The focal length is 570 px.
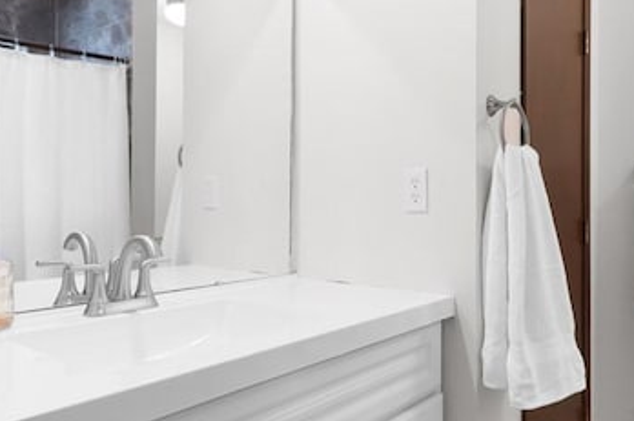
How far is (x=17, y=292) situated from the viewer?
1.19 metres

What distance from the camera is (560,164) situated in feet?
6.09

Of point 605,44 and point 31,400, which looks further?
point 605,44

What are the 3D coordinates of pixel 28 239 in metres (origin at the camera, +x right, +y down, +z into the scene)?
(-0.60, 0.06, 1.21)

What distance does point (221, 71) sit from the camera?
164 centimetres

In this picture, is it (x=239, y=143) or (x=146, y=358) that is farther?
(x=239, y=143)

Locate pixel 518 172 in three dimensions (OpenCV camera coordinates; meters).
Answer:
(0.48, -0.09, 1.31)

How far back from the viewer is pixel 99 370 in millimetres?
804

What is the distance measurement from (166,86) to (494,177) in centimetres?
88

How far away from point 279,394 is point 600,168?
190 centimetres

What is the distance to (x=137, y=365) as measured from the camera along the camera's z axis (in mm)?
846

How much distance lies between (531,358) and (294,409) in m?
0.62

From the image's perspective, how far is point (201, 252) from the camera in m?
1.60

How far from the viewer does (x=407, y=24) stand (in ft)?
4.74

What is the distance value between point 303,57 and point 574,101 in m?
1.03

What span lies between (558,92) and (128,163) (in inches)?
54.2

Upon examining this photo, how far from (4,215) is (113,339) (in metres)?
0.35

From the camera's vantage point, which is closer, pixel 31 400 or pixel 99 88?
pixel 31 400

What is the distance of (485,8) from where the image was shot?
1.37m

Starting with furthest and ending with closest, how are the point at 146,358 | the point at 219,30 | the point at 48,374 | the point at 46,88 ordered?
the point at 219,30 → the point at 46,88 → the point at 146,358 → the point at 48,374

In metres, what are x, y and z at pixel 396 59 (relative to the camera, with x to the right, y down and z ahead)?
(0.21, -0.40, 1.47)

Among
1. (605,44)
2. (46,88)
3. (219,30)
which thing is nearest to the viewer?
(46,88)

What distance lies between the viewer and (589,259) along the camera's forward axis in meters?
2.16
